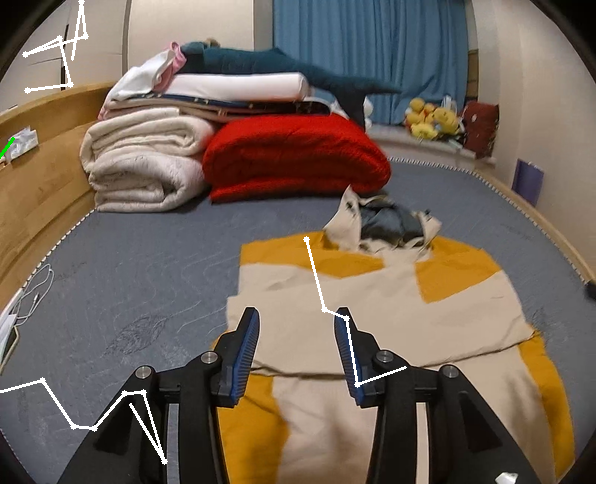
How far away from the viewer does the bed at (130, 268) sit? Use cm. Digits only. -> 44.5
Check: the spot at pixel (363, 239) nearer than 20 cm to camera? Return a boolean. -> false
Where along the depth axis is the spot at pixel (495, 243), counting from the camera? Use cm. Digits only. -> 51.0
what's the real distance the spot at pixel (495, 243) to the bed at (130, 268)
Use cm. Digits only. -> 100.9
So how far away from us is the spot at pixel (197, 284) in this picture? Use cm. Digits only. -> 41.2
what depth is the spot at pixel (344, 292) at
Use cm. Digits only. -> 36.9
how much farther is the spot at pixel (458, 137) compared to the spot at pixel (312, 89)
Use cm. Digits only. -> 36.5
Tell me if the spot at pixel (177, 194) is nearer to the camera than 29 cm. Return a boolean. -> false
